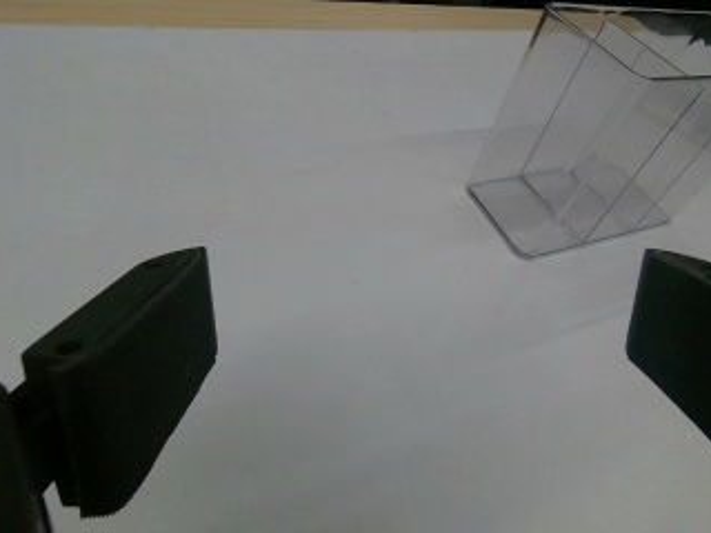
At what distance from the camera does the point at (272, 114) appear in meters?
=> 0.286 m
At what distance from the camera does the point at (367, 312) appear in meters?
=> 0.206 m
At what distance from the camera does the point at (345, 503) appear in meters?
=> 0.156 m
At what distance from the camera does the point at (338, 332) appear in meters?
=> 0.197 m
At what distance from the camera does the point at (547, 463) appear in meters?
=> 0.175 m
